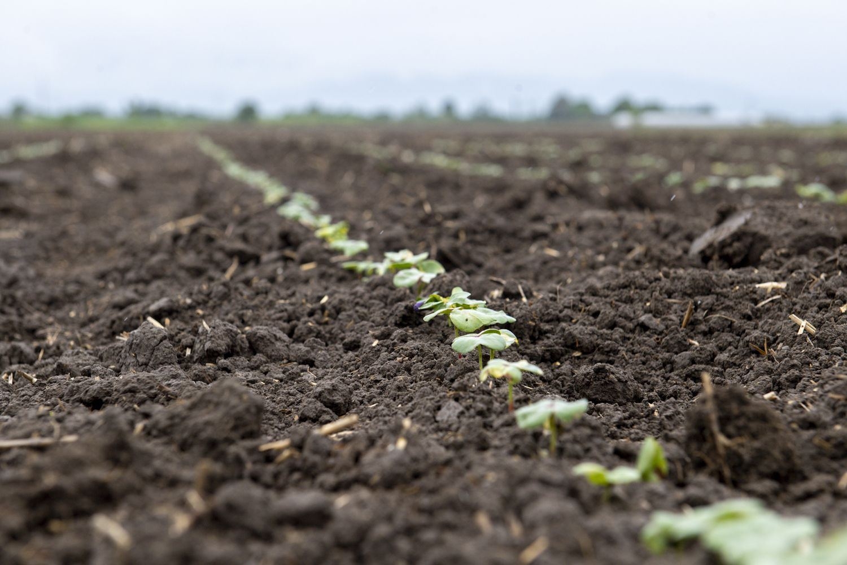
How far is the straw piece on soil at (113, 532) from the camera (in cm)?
166.9
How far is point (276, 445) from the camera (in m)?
2.299
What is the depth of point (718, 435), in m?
2.193
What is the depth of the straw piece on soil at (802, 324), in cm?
329.3
